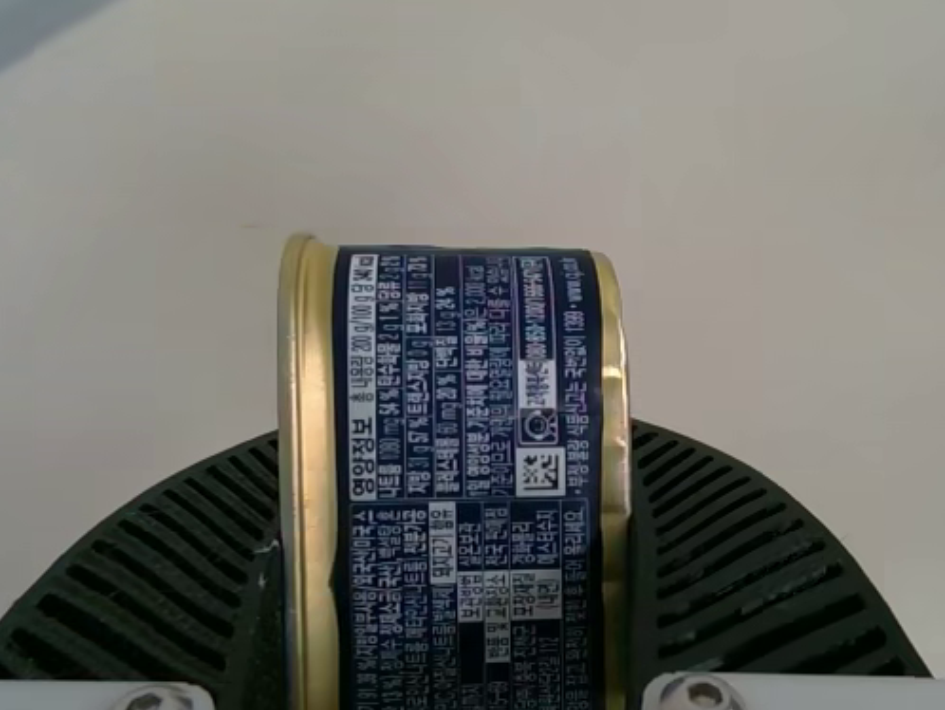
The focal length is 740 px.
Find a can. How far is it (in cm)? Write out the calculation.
Location: (454, 393)
Edges: (285, 550), (625, 550)
Span in the image = 625 - 285 = 340 px
Physical span ≈ 4.6 cm
Distance from the camera = focal length * physical span / span in the image = 740 * 4.6 / 340 = 10.0 cm
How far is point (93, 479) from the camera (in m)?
0.30
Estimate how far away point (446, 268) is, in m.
0.10
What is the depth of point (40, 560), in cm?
29.3
